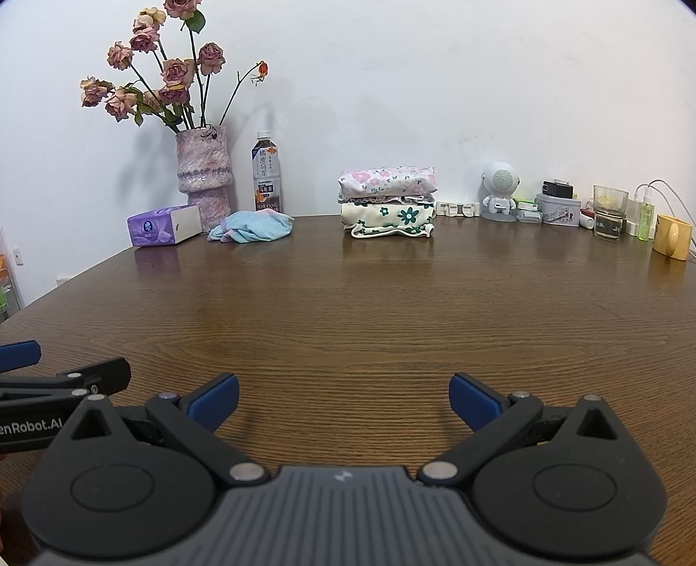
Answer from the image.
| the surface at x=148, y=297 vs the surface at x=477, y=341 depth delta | 11.3 centimetres |
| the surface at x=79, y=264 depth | 95.2 centimetres |
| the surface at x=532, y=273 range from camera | 36.9 centimetres |
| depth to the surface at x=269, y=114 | 71.5 centimetres |
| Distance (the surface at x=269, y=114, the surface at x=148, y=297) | 56.4 centimetres |
